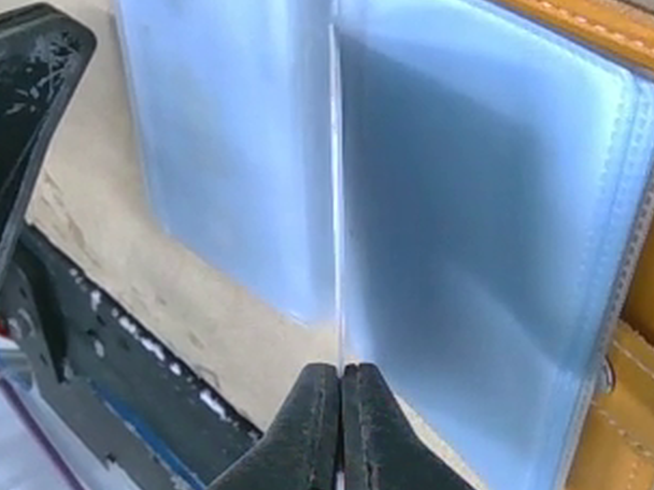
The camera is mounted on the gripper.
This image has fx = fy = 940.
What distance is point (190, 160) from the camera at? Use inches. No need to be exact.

The distance between the lens and point (190, 160) is 8 inches.

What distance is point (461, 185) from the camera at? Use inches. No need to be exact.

The distance between the lens and point (461, 185) is 6 inches.

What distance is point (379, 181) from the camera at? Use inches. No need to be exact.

The distance between the lens and point (379, 181) is 7 inches.

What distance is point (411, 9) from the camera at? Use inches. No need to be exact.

The distance between the lens and point (411, 9) is 6 inches.

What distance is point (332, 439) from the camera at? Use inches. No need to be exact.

The distance between the lens and point (332, 439) is 4 inches.

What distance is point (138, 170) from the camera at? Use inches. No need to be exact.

The distance between the lens and point (138, 170) is 11 inches.

